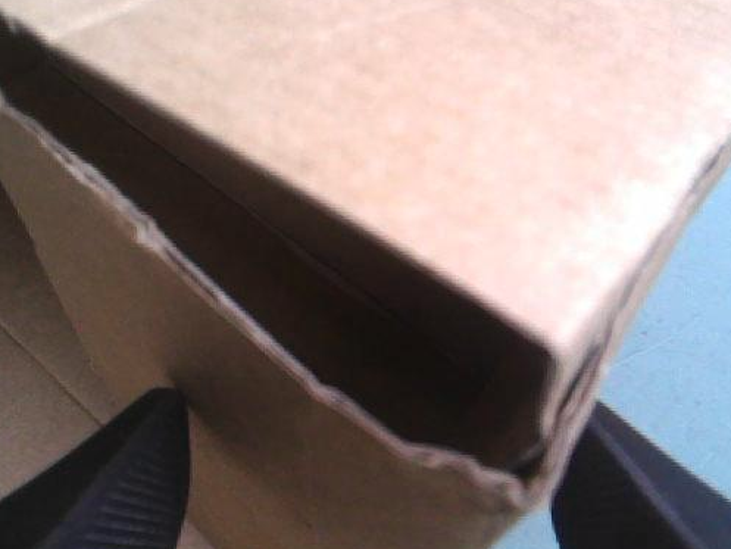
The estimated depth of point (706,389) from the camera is 27.6 centimeters.
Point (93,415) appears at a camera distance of 25.0 centimeters.
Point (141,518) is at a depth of 10.0 centimeters.
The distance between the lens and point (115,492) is 9.1 centimeters.
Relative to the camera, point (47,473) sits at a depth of 9.1 centimeters.
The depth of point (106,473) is 9.0 centimeters.
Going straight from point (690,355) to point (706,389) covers 1.4 centimeters.
